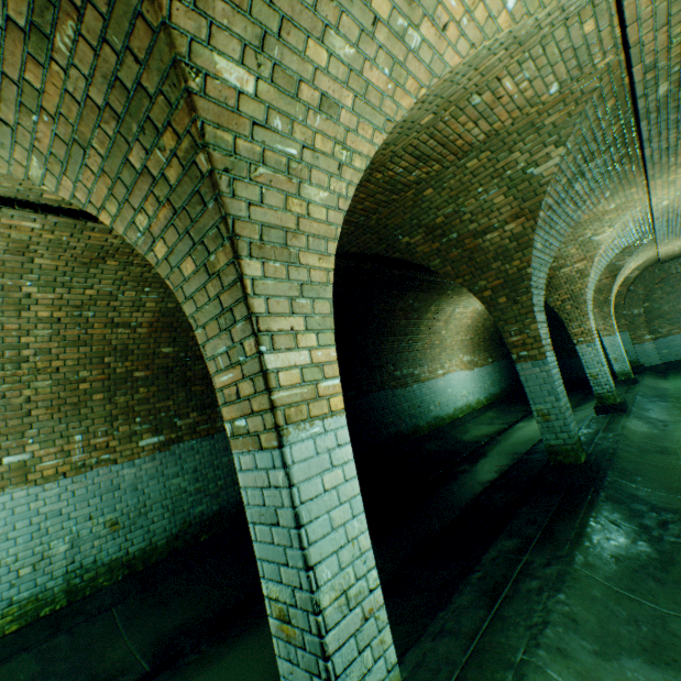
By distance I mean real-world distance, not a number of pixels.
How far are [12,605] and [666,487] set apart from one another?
8.54m

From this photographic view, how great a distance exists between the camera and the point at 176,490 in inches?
230

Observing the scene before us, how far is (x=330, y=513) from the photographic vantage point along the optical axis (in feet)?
5.80

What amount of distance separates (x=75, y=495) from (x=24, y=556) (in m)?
0.78

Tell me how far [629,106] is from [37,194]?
620cm

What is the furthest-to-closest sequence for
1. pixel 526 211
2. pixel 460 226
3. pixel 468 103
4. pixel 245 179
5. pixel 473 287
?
pixel 473 287, pixel 460 226, pixel 526 211, pixel 468 103, pixel 245 179

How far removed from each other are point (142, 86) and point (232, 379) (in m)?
1.39

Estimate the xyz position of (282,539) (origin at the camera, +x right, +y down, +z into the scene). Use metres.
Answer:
(-0.28, 0.97, 1.72)

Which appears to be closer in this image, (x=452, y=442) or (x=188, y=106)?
(x=188, y=106)

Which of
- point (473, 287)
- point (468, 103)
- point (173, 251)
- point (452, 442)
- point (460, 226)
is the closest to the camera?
point (173, 251)

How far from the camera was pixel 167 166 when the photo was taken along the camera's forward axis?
1.70m

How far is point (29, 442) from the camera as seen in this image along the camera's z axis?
186 inches

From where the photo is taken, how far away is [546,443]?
17.8ft

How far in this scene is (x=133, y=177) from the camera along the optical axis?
72.8 inches

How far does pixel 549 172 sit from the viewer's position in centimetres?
432

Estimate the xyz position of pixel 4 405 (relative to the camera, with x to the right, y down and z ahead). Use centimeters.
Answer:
(-435, 84, 457)

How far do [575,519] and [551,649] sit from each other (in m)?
2.02

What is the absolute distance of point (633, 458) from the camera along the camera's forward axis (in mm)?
5822

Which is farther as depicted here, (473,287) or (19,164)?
(473,287)

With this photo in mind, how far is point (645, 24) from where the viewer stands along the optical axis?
2818mm

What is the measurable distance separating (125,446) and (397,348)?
25.7 feet

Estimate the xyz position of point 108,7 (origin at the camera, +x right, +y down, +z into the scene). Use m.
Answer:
(-0.90, -1.30, 1.36)

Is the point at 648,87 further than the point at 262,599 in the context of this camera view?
No
